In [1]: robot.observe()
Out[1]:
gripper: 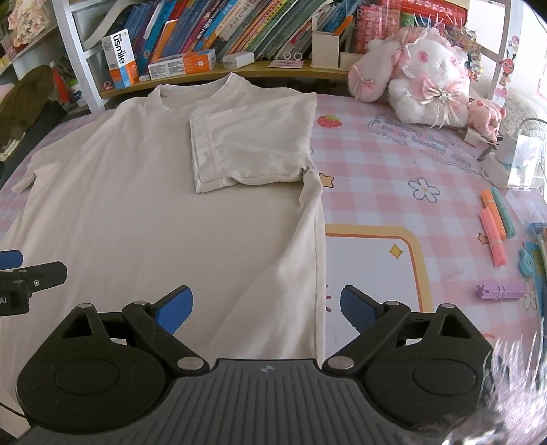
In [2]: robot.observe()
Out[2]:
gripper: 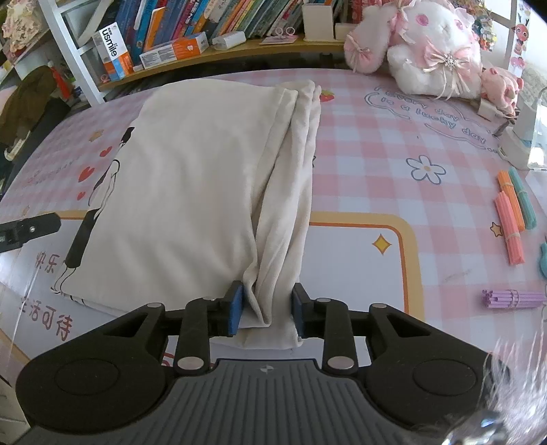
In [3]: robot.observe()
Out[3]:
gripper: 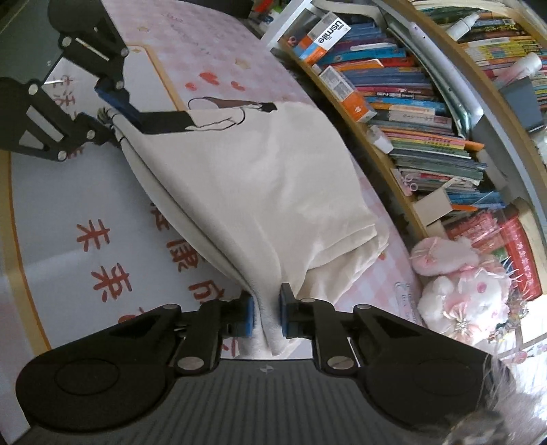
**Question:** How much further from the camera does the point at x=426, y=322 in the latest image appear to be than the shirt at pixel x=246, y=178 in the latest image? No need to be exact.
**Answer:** By about 100 mm.

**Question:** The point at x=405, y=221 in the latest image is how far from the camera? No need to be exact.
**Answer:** Depth: 481 mm.

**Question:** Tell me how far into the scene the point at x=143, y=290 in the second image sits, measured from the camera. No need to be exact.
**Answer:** The depth is 155 mm.

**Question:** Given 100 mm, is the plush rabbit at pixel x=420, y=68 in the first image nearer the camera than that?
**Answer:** no

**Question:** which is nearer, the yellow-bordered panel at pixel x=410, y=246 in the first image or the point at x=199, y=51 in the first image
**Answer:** The nearer one is the yellow-bordered panel at pixel x=410, y=246 in the first image.

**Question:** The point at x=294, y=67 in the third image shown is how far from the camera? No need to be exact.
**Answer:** Its depth is about 581 mm.

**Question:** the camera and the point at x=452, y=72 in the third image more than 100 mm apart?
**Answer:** yes

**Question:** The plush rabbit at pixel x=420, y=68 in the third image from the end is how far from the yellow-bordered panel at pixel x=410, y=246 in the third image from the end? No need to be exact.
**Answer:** It's about 294 mm.

